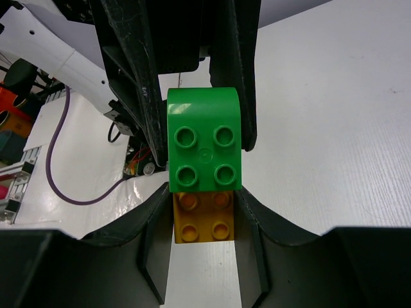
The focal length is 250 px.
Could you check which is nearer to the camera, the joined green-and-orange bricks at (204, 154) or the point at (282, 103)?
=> The joined green-and-orange bricks at (204, 154) is nearer.
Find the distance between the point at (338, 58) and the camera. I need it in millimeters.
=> It's 477 millimeters away.
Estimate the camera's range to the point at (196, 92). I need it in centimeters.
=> 11.3 centimeters.
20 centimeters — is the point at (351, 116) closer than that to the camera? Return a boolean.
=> false
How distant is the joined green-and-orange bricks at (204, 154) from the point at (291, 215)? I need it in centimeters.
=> They're about 31.6 centimeters apart.
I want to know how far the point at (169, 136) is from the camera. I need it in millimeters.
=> Its depth is about 108 millimeters.
